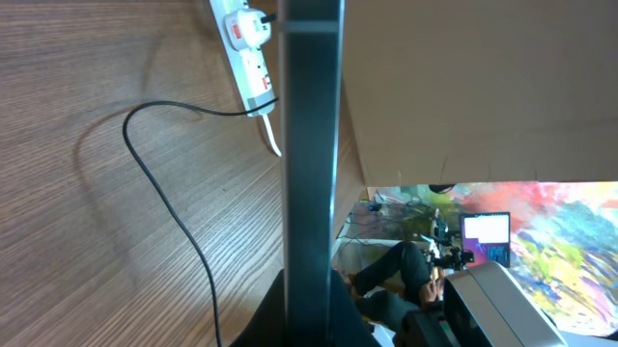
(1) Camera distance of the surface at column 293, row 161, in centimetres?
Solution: 5.4 cm.
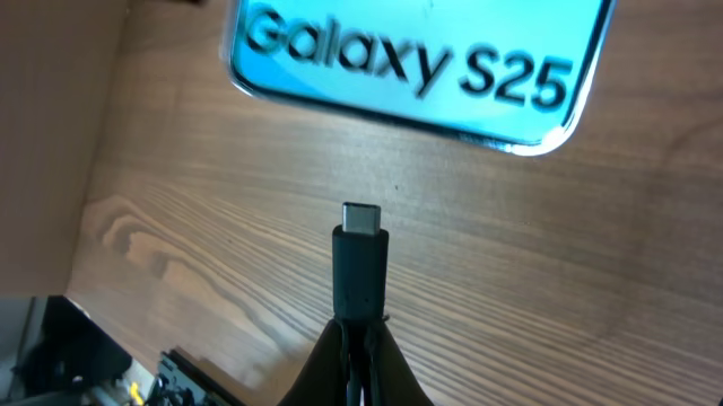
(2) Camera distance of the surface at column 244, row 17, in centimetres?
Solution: 7.3 cm.
